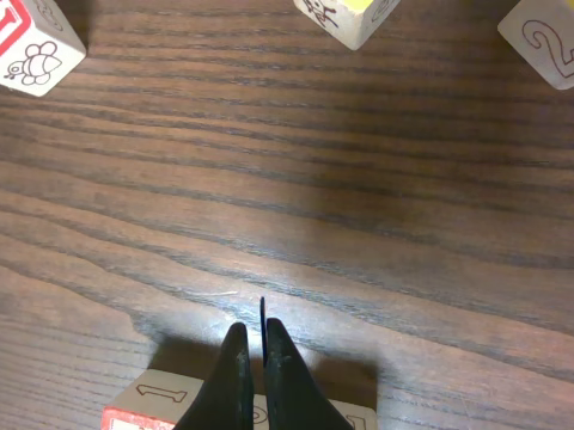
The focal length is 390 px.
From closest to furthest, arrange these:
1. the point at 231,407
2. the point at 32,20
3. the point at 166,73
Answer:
the point at 231,407 → the point at 32,20 → the point at 166,73

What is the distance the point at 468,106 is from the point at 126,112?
12.6 centimetres

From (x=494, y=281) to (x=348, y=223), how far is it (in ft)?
0.17

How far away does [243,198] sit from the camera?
14.6 centimetres

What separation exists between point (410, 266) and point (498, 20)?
0.280 ft

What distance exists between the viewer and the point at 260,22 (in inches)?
5.61

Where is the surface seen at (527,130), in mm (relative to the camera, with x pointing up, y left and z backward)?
(27, -77, -133)

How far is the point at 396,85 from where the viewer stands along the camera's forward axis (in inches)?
5.42

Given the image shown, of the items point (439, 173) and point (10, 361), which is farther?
point (10, 361)

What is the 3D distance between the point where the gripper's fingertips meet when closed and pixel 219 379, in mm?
29

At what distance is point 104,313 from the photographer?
6.15 inches

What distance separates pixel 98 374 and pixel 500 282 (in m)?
0.16

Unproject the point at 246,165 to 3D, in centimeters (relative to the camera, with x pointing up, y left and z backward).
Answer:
(1.9, 1.5, -14.6)

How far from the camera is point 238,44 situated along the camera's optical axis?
14.4cm

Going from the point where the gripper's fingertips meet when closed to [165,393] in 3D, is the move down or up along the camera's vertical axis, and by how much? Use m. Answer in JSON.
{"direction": "down", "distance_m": 0.031}

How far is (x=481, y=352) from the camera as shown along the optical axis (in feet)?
0.46

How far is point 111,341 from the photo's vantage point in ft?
0.51

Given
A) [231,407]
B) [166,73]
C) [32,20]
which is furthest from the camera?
[166,73]

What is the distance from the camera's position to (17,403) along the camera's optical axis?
0.539ft

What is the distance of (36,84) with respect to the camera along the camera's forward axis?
14.6cm

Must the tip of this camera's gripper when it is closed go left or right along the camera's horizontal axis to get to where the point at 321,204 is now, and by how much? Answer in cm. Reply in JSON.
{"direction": "right", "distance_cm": 2.2}

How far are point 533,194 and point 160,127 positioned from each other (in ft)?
0.44

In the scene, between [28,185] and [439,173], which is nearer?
[439,173]

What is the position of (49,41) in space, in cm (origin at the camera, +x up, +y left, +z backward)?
(6.3, 8.6, -13.1)

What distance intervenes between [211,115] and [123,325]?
0.09 m

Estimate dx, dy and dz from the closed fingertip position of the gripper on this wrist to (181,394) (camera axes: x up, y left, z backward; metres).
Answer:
(-0.032, 0.028, -0.044)
